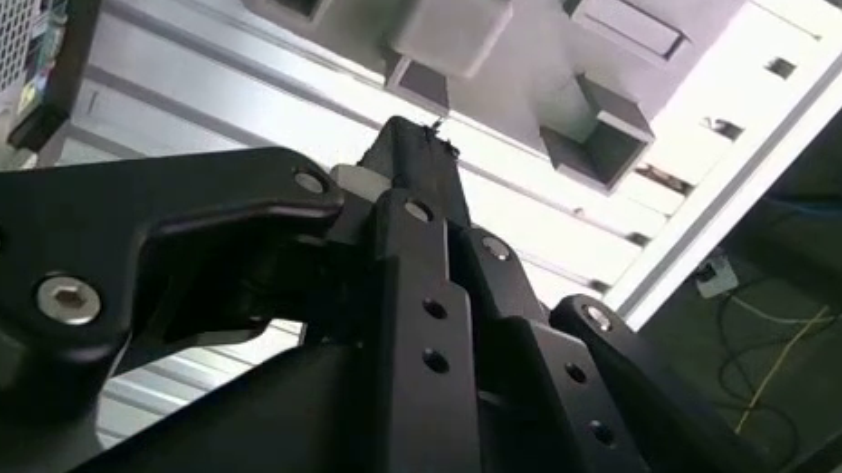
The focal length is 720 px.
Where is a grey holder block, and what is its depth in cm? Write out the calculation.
Position in the image: (600, 162)
Edge pixels: (567, 175), (624, 98)
Span in the image = √((624 − 567)² + (175 − 98)²) = 96 px
Actual span ≈ 4.8 cm
Distance from the camera = focal length × actual span / span in the image = 720 × 4.8 / 96 = 36.0 cm
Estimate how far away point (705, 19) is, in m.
0.340
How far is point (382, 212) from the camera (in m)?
0.120
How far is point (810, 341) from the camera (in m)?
1.485
